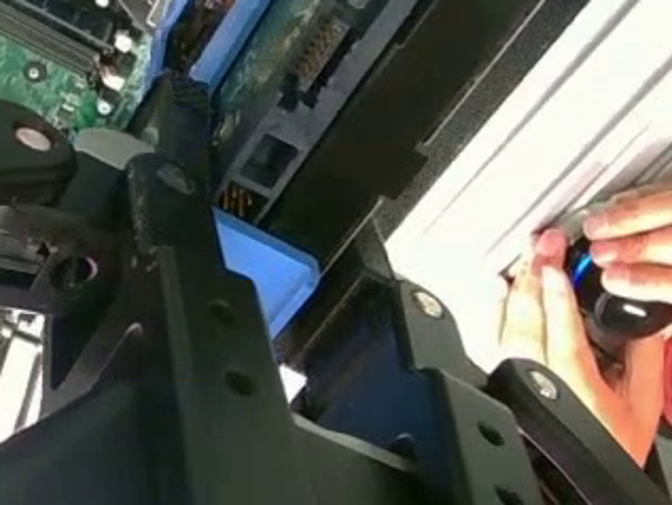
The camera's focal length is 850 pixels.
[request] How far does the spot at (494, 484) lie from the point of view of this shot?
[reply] From where the picture was taken, the spot at (494, 484) is about 9 cm away.
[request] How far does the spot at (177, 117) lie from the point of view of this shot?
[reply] From where the picture was taken, the spot at (177, 117) is about 13 cm away.
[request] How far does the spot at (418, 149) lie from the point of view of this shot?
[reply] From where the picture was taken, the spot at (418, 149) is about 13 cm away.
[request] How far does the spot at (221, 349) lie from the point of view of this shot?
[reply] From where the picture was taken, the spot at (221, 349) is about 8 cm away.
